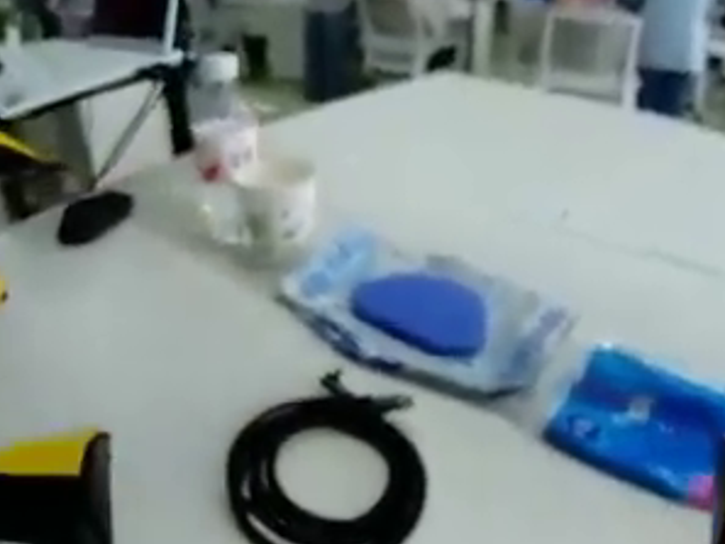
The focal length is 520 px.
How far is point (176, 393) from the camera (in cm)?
30.8
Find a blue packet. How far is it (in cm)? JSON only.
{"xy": [638, 420], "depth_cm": 27.8}
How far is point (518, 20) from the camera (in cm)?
245.8
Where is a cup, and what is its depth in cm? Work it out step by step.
Pixel: (274, 189)
Opposite edges: (239, 213), (316, 198)
Size in the image = √((316 − 239)² + (213 − 198)²) = 78 px
Real size ≈ 6.7 cm
Distance from the camera = focal length × real size / size in the image = 520 × 6.7 / 78 = 44.7 cm
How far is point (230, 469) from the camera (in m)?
0.248
